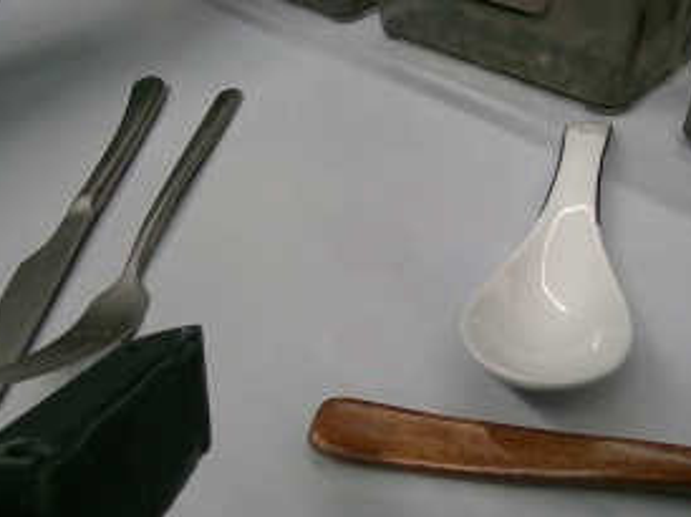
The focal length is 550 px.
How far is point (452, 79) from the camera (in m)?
0.253
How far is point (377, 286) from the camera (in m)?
0.177
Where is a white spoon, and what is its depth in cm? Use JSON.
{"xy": [545, 319], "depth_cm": 14.5}
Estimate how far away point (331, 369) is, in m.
0.158
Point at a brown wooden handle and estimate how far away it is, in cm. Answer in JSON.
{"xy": [364, 432], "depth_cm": 13.7}
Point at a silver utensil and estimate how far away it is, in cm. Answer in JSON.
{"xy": [112, 319], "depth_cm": 18.3}
